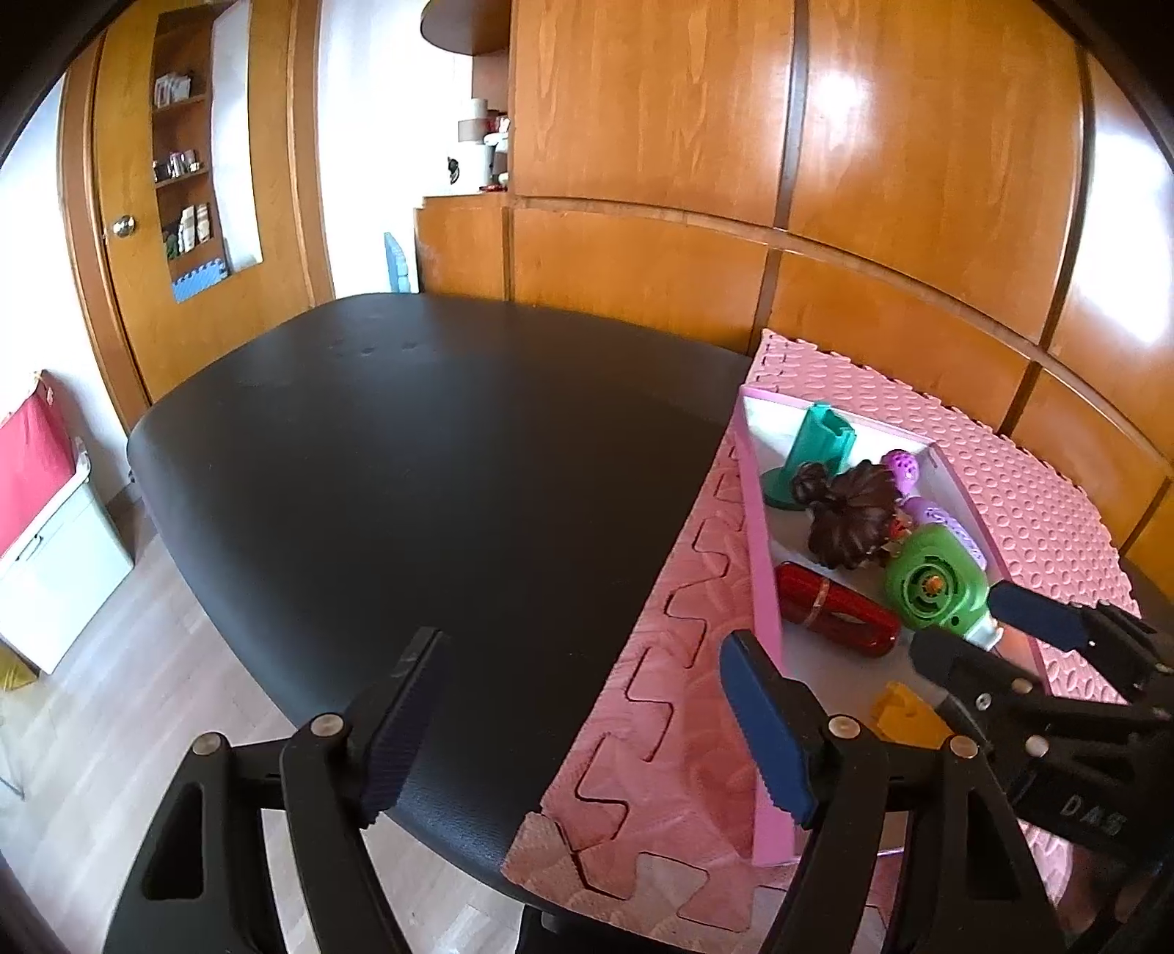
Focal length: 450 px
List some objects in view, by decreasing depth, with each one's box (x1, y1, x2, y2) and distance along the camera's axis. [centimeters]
1. white mug: [446, 142, 495, 194], 59.6 cm
2. pink shallow box: [733, 386, 1010, 867], 31.6 cm
3. purple toy microphone: [880, 449, 919, 500], 23.5 cm
4. teal plastic holder: [762, 402, 856, 510], 22.9 cm
5. red cylinder: [776, 562, 901, 658], 18.0 cm
6. orange plastic block: [872, 682, 954, 750], 13.8 cm
7. pink foam mat: [503, 332, 1137, 954], 13.4 cm

